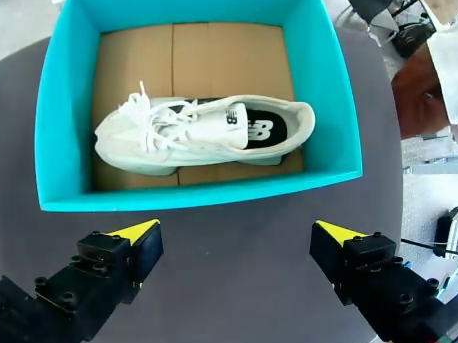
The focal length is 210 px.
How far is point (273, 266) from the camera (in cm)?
33.0
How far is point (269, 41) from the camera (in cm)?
35.8
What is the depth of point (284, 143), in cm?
24.2
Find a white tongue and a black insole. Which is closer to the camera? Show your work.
White tongue: pixel (225, 127), depth ≈ 22.6 cm
Black insole: pixel (267, 127), depth ≈ 27.5 cm
Comparison: 22.6 < 27.5
Answer: white tongue
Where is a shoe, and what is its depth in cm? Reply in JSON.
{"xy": [154, 136], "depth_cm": 22.2}
